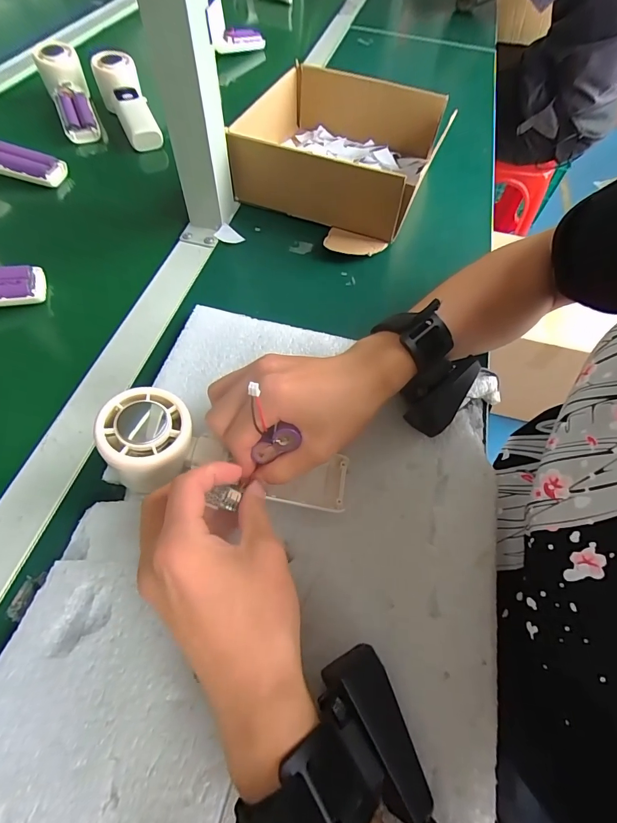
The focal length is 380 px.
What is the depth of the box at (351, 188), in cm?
45.7
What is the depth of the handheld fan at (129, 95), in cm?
53.0
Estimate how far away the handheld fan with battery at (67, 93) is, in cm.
53.1
